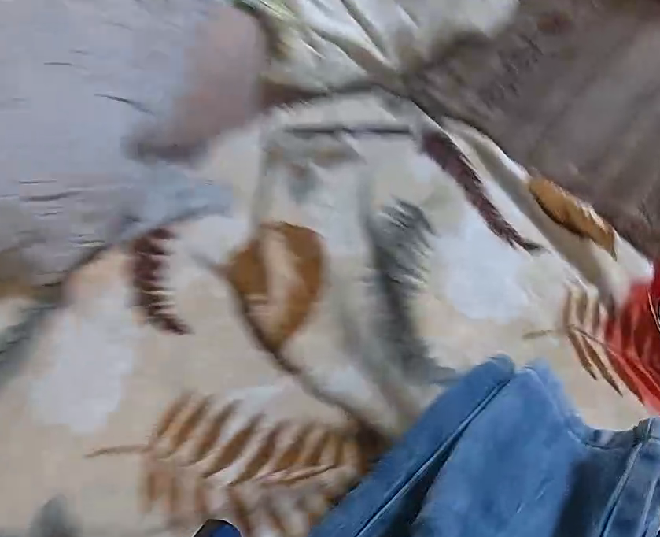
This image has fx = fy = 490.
Q1. If you stretched a string from the surface at (x=296, y=468) straight to the surface at (x=513, y=298), how long would it be? Use a full sentence.
A1. Taking depth into account, the surface at (x=296, y=468) and the surface at (x=513, y=298) are 0.224 m apart.

Q2. Which is the more faraway one, the surface at (x=513, y=110) or the surface at (x=125, y=320)? Use a full sentence.
A2. From the camera's viewpoint, the farther of the surface at (x=513, y=110) and the surface at (x=125, y=320) is the surface at (x=513, y=110).

Q3. What's farther from the viewpoint: the surface at (x=115, y=522) or the surface at (x=513, y=298)? Use a full sentence.
A3. Between the surface at (x=115, y=522) and the surface at (x=513, y=298), the object deeper in the scene is the surface at (x=513, y=298).

Q4. Along the viewing direction, how far away is the surface at (x=95, y=387)? Use a full sentence.
A4. Looking through the camera, the surface at (x=95, y=387) is about 0.299 m away.

Q5. Tell me: the surface at (x=35, y=315) or the surface at (x=296, y=468), which is nearer the camera? Use a full sentence.
A5. Measured from the camera, the closer of the surface at (x=35, y=315) and the surface at (x=296, y=468) is the surface at (x=296, y=468).

Q6. Estimate the true distance between the surface at (x=125, y=320) and the surface at (x=513, y=110). Use a full sentence.
A6. Taking depth into account, the surface at (x=125, y=320) and the surface at (x=513, y=110) are 0.490 m apart.

